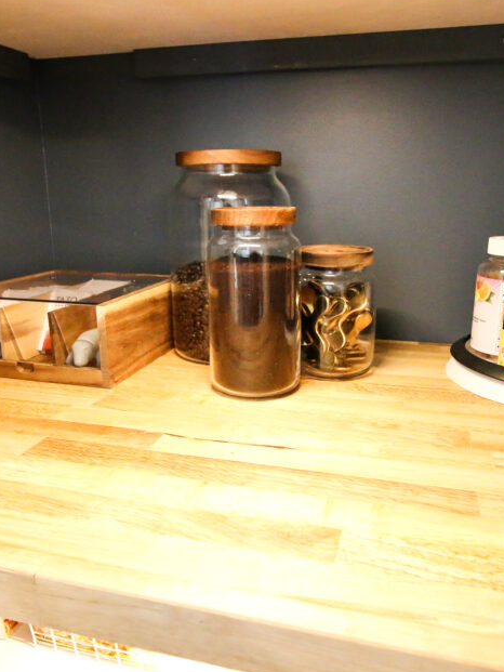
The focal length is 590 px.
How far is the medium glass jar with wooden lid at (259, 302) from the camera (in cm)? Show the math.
Edges: (252, 206), (255, 399)
Actual size: about 25.0 cm
Size in the image = sqrt((255 - 252)^2 + (399 - 206)^2) = 193 px
Depth = focal length * actual size / size in the image = 590 * 25.0 / 193 = 76.4 cm
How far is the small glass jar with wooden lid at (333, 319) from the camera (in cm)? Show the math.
Edges: (335, 244), (338, 378)
Actual size: about 19.4 cm
Size in the image = sqrt((338 - 335)^2 + (378 - 244)^2) = 134 px
Depth = focal length * actual size / size in the image = 590 * 19.4 / 134 = 85.4 cm
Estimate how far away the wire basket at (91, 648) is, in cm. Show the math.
Edges: (29, 634), (155, 662)
Actual size: about 18.4 cm
Size in the image = sqrt((155 - 29)^2 + (662 - 634)^2) = 129 px
Depth = focal length * actual size / size in the image = 590 * 18.4 / 129 = 84.2 cm
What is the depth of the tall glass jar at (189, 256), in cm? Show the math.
Edges: (206, 150), (206, 363)
Actual size: about 34.3 cm
Size in the image = 363 - 150 = 213 px
Depth = focal length * actual size / size in the image = 590 * 34.3 / 213 = 95.0 cm
